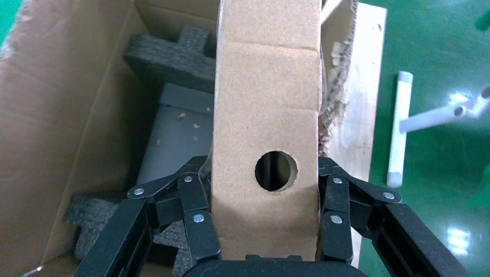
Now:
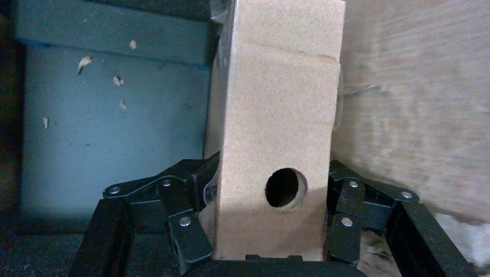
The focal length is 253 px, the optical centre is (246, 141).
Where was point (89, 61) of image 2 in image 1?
[185, 114]
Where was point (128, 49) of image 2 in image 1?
[205, 111]
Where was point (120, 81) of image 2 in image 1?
[197, 126]
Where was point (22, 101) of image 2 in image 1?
[150, 130]
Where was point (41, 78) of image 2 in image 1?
[161, 120]
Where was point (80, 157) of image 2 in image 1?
[169, 162]
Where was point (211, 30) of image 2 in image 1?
hidden
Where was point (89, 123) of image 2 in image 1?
[178, 145]
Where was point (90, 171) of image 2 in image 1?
[172, 170]
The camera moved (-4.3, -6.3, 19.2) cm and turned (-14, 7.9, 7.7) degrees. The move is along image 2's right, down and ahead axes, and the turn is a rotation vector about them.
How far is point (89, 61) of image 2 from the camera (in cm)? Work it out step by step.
Same point in image 1: (185, 114)
Lens distortion: small
With the camera's turn undone = (185, 114) rotated by (14, -7.9, -7.7) degrees = (134, 58)
Disparity in x = 134 - 89 = 45 px
Pixels from centre = 134 - 246 = -112 px
Depth = (focal length · move right - pixels from centre · move ahead) / disparity = (253 · (-4.3) - (-112) · 19.2) / 45 = (-1087.9 - (-2150.4)) / 45 = 1062.5 / 45 = 23.6 cm
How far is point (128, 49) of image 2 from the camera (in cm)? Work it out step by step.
Same point in image 1: (205, 111)
Lens distortion: small
With the camera's turn undone = (205, 111) rotated by (14, -7.9, -7.7) degrees = (156, 52)
Disparity in x = 156 - 128 = 28 px
Pixels from centre = 156 - 246 = -90 px
Depth = (focal length · move right - pixels from centre · move ahead) / disparity = (253 · (-4.3) - (-90) · 19.2) / 28 = (-1087.9 - (-1728)) / 28 = 640.1 / 28 = 22.9 cm
